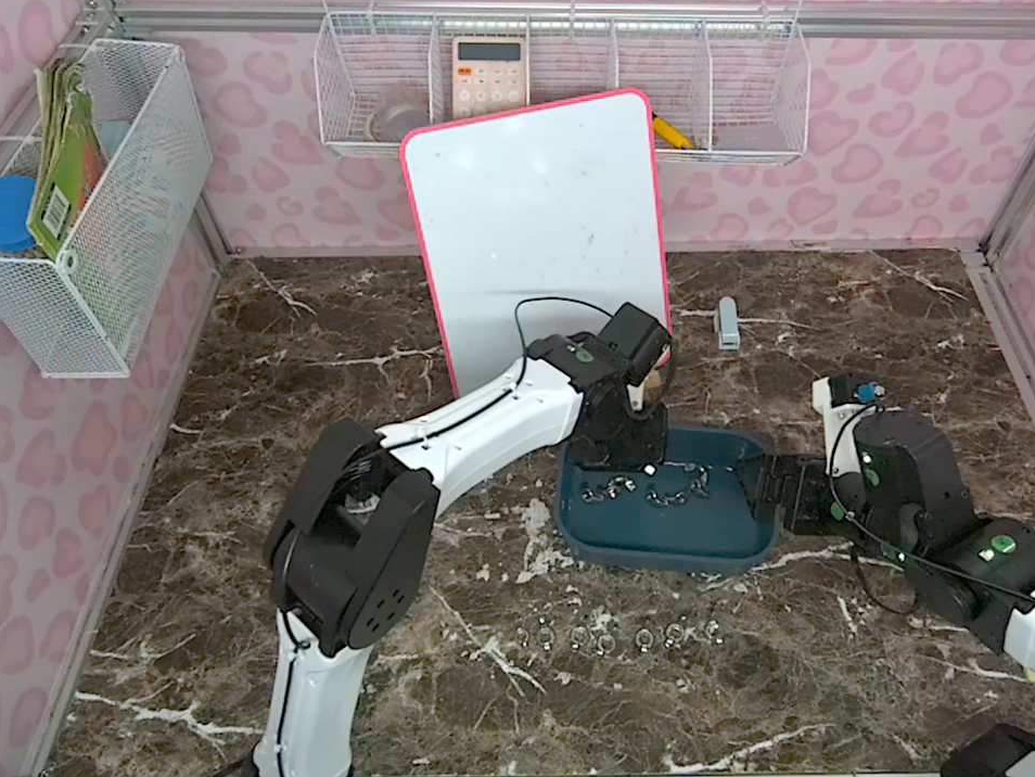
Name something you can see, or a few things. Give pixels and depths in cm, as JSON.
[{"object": "white mesh side basket", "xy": [124, 151], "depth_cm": 79.3}, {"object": "metal bowl in basket", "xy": [395, 120], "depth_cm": 94.8}, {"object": "pink calculator", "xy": [488, 71], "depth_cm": 96.2}]
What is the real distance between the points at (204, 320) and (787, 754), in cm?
95.5
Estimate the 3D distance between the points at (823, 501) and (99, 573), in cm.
83.6
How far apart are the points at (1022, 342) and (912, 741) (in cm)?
61.3
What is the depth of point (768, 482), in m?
0.717
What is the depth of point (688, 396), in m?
1.065
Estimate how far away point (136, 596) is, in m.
0.904
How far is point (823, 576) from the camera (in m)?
0.908
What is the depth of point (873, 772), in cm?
78.5
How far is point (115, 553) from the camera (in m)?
0.983
